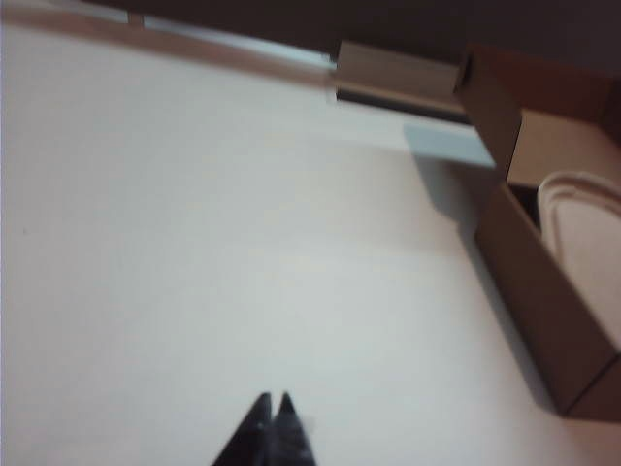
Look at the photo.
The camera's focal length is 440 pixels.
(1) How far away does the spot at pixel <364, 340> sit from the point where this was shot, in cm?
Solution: Somewhere near 29.7 centimetres.
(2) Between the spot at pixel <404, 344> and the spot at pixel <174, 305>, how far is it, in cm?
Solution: Best guess: 15.6 centimetres.
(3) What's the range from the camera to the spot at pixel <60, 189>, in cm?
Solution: Approximately 35.1 centimetres.
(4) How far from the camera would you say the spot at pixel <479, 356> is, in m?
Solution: 0.308 metres, roughly.
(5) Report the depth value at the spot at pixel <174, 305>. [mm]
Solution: Approximately 286 millimetres.
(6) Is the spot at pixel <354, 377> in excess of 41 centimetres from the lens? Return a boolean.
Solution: False
